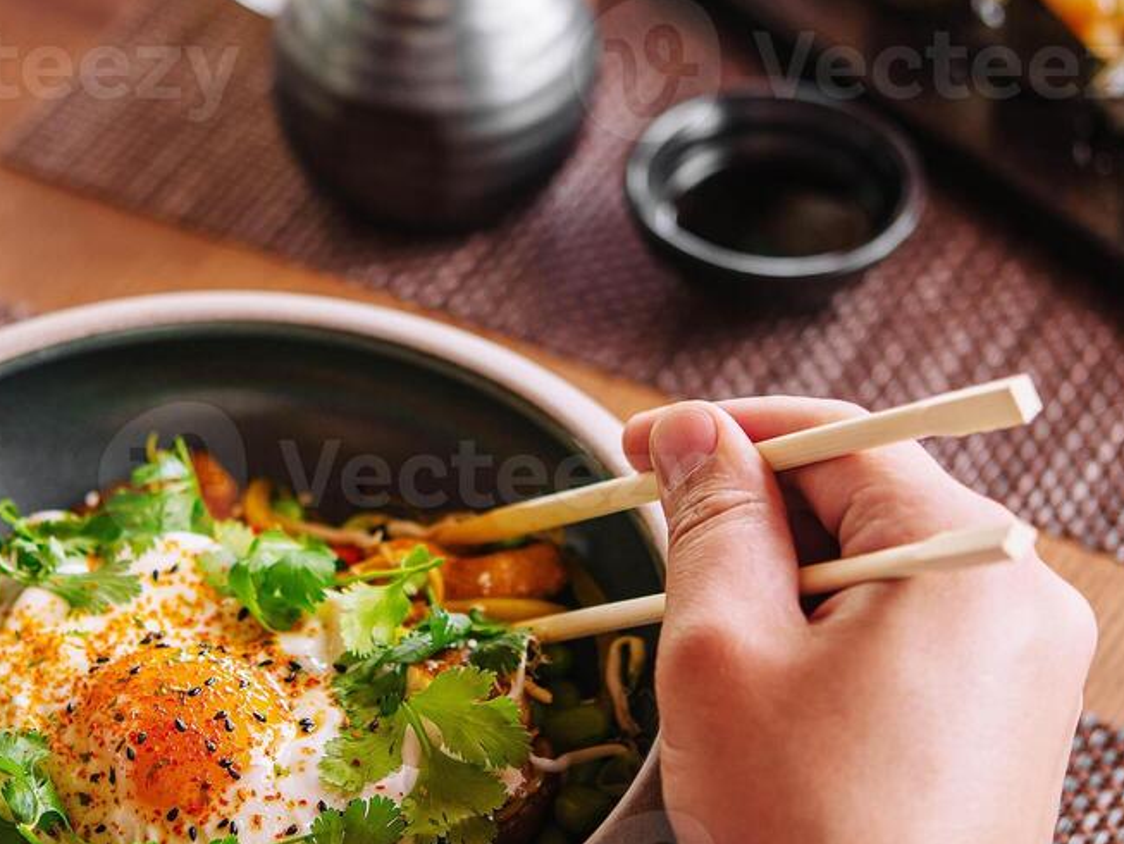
> distance from camera to the small black sauce bowl @ (775, 192)? Tell me briefly.
Estimated at 887 millimeters.
> How much extra distance from the camera does the metal sauce pitcher @ (438, 18) have compared with the fried egg @ (171, 715)? Tell me briefly.
Estimated 211 millimeters.
> the camera and the wooden chopstick @ (775, 452) less than 400 millimeters apart?
no
> How far is it from the small black sauce bowl @ (775, 192) over to the metal sauce pitcher @ (438, 18)? Tell me briefly.
I get 120 millimeters.
> How long would a straight line from the wooden chopstick @ (775, 452) to the fried egg @ (171, 715) be? Tell me briefly.
approx 144 millimeters
